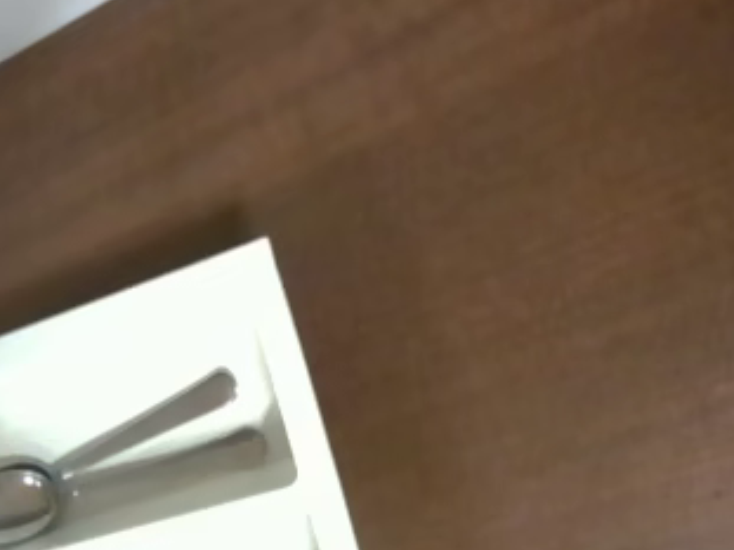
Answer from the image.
Judging by eye, pixel 38,298 is 45.8 centimeters from the camera.
Measured in 3D, the distance from pixel 603,17 to pixel 38,298 is 35.1 centimeters.
Judging by eye, pixel 518,24 is 39.8 centimeters from the camera.
